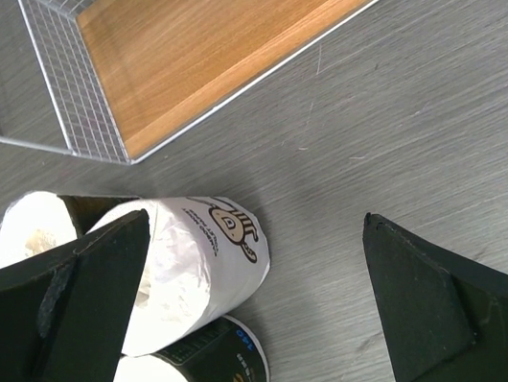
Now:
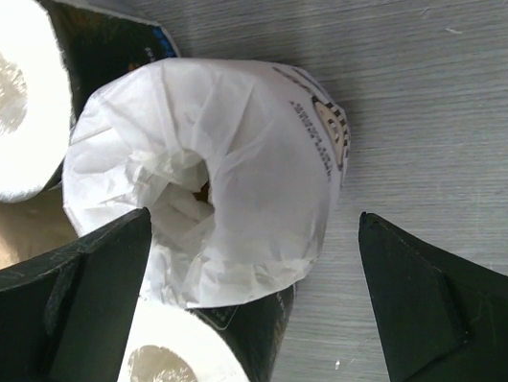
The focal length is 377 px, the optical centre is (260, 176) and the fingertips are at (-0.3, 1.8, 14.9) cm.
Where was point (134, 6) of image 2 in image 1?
[124, 190]
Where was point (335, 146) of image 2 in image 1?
[228, 230]
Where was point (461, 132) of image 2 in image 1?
[333, 205]
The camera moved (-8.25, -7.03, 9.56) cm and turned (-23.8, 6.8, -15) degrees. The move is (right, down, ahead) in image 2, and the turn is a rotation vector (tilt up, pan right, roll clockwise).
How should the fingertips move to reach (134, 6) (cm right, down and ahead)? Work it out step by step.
Same point in image 1: (124, 190)
Lens distortion: small
Corrected for the turn = (124, 190) rotated by (23.8, -6.8, 15) degrees = (78, -26)
Shift in x = 78 − 134 = -56 px
Pixels from centre = 78 − 260 = -182 px
Depth = (focal length × move right − pixels from centre × move ahead) / shift = (377 × (-8.25) − (-182) × 9.56) / (-56) = (-3110.25 − (-1739.92)) / (-56) = -1370.33 / (-56) = 24.5 cm
Right of the camera ≈ -8.3 cm
Down from the camera ≈ -11.2 cm
Offset = (right, down, depth) − fingertips = (-8.3, -11.2, 24.5) − (-0.3, 1.8, 14.9) = (-8.0, -13.0, 9.6) cm
Between the fingers? no
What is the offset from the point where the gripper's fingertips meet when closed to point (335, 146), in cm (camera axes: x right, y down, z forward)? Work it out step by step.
Same point in image 1: (228, 230)
Lens distortion: small
Corrected for the turn = (228, 230) rotated by (23.8, -6.8, 15) degrees = (188, 54)
Shift in x = 188 − 335 = -147 px
Pixels from centre = 188 − 260 = -72 px
Depth = (focal length × move right − pixels from centre × move ahead) / shift = (377 × (-8.25) − (-72) × 9.56) / (-147) = (-3110.25 − (-688.32)) / (-147) = -2421.93 / (-147) = 16.5 cm
Right of the camera = (x − centre x) × depth / focal length = (335 − 260) × 16.5 / 377 = 3.3 cm
Down from the camera = (y − centre y) × depth / focal length = (146 − 176) × 16.5 / 377 = -1.3 cm
Offset = (right, down, depth) − fingertips = (3.3, -1.3, 16.5) − (-0.3, 1.8, 14.9) = (3.6, -3.1, 1.6) cm
Between the fingers? no
